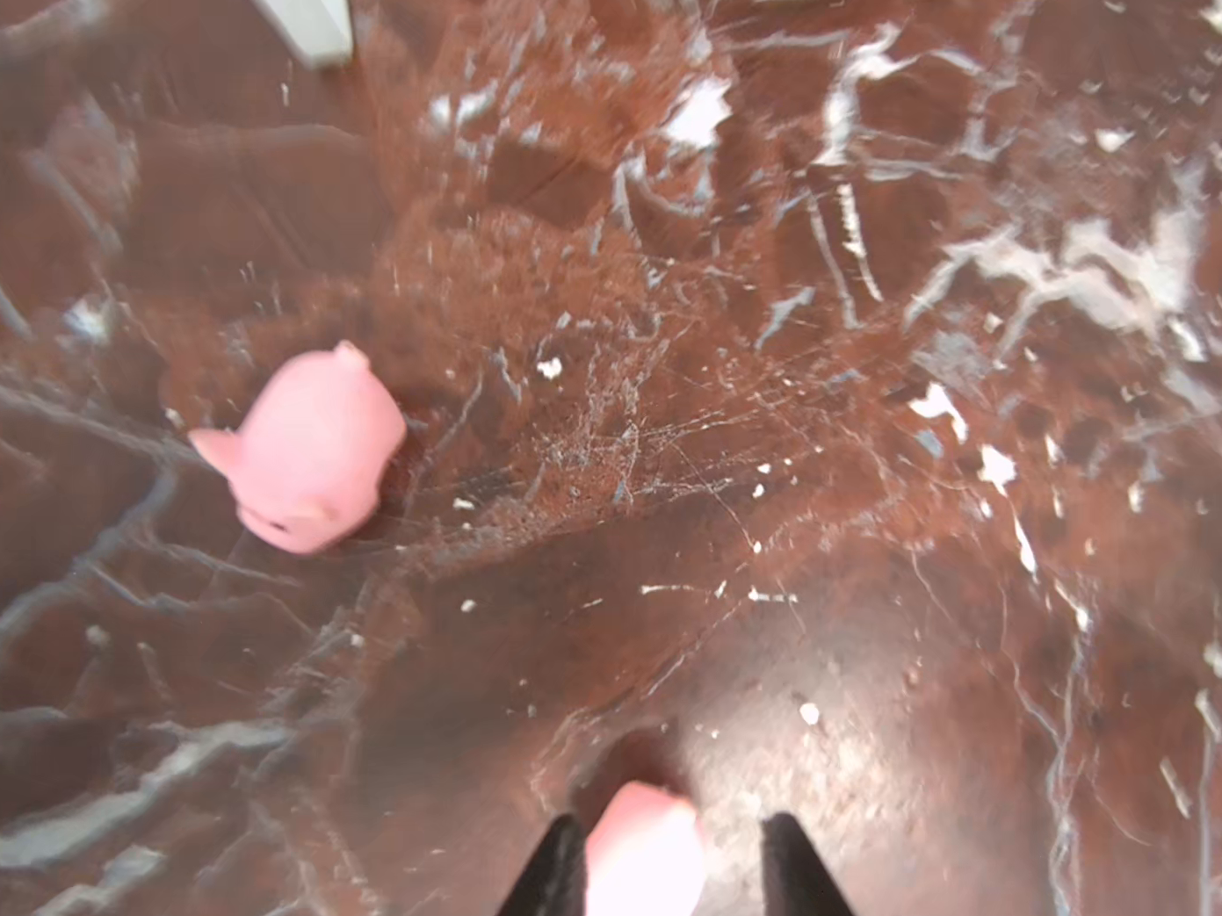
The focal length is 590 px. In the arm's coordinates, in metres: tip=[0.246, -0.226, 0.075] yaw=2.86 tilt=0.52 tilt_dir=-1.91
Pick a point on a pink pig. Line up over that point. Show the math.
Pink pig: at (636, 886)
Spot straight below the gripper: (659, 725)
Offset right in the image ≈ -0.006 m
Offset up in the image ≈ -0.027 m
Image right, in the arm's axes = (cos(yaw), sin(yaw)) = (cos(2.86), sin(2.86)) = (-0.961, 0.278)
Image up, in the arm's axes = (-sin(yaw), cos(yaw)) = (-0.278, -0.961)
Move = offset right · image right + offset up · image up = -0.006 · (-0.961, 0.278) + (-0.027) · (-0.278, -0.961) = (0.013, 0.024) m
Goal = tip + move = (0.246, -0.226) + (0.013, 0.024) = (0.259, -0.202) m
Length of the move = √(0.013² + 0.024²) = 0.027 m
Already lined up (within 0.02 m)? 0.027 ≥ 0.02, so no
